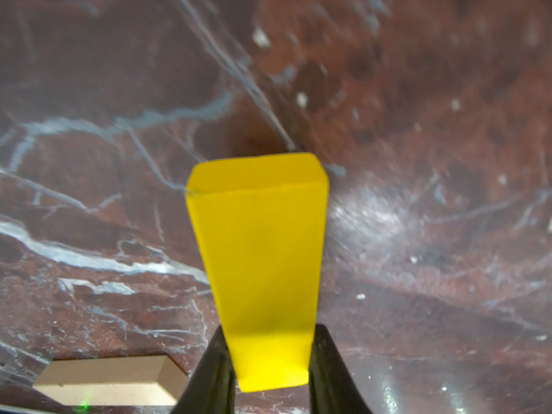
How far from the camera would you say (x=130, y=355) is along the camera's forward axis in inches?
5.57

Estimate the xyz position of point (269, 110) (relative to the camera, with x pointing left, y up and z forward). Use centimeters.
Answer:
(0.2, 2.4, 6.0)

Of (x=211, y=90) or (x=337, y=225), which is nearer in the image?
(x=211, y=90)

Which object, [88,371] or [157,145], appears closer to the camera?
[157,145]

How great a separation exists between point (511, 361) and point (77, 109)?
203 millimetres

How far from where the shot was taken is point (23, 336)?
0.452 feet

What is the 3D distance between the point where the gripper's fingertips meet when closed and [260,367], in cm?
1.5

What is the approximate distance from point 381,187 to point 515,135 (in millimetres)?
33

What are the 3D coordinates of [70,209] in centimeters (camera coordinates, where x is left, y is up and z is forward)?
(7.4, -0.1, 8.3)

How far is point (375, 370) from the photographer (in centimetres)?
13.0

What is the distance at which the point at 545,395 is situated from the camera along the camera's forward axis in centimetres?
13.2

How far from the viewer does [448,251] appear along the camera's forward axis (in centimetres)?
8.1

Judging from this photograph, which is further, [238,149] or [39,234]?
[39,234]

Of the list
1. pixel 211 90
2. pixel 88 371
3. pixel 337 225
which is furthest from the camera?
pixel 88 371

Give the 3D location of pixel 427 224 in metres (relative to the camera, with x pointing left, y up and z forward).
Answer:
(-0.049, -0.005, 0.076)

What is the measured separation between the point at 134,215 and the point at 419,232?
0.099 metres

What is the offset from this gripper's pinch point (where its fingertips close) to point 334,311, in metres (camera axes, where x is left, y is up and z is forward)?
(-0.027, 0.007, 0.008)

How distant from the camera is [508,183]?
0.067m

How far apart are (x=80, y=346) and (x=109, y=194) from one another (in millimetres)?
122

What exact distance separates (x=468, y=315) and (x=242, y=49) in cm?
12.7

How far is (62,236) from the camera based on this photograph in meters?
0.090

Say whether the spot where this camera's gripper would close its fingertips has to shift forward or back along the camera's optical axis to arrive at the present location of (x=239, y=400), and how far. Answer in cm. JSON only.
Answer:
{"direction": "back", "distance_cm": 3.0}

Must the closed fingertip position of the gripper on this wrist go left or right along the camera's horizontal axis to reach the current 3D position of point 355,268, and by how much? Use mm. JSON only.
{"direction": "right", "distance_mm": 31}

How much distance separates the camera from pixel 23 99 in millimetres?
63

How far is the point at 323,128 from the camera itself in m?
0.062

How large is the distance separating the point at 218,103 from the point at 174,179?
0.027 metres

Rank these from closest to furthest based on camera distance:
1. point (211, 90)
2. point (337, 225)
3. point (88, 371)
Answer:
point (211, 90) < point (337, 225) < point (88, 371)
